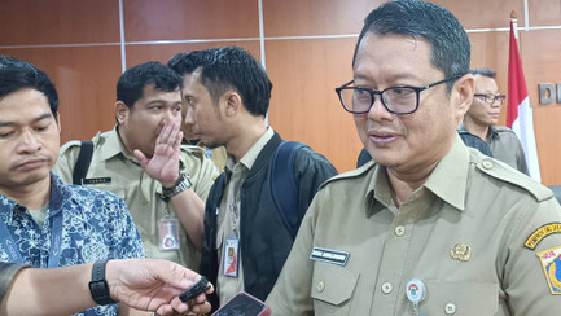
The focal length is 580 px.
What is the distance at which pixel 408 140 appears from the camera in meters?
1.26

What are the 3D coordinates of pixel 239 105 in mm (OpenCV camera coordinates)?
(-159, -203, 2226)

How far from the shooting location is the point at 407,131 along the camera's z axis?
1.25 meters

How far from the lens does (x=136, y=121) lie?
9.14 ft

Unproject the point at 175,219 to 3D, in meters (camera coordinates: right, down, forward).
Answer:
(-0.46, 0.27, 2.60)

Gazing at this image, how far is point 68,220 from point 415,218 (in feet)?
2.95

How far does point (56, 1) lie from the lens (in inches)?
212

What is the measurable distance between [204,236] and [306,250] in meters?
1.10

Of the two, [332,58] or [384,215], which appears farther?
[332,58]

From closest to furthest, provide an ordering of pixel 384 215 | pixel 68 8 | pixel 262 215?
1. pixel 384 215
2. pixel 262 215
3. pixel 68 8

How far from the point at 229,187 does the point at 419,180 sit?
104 cm

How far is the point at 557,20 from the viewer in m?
5.43

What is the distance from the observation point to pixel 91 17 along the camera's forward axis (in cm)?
541

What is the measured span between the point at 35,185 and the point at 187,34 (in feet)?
13.3

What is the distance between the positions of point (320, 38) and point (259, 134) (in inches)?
135

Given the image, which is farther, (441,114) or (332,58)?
(332,58)

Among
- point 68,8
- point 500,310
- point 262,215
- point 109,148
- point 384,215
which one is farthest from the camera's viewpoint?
point 68,8

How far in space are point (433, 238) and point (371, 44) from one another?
0.45 m

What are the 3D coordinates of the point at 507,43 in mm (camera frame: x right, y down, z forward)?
(2197, -1110, 5441)

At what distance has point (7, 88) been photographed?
1495 millimetres

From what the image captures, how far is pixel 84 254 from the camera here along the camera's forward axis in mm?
1534

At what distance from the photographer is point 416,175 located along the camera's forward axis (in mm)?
1328

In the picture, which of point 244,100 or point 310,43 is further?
point 310,43
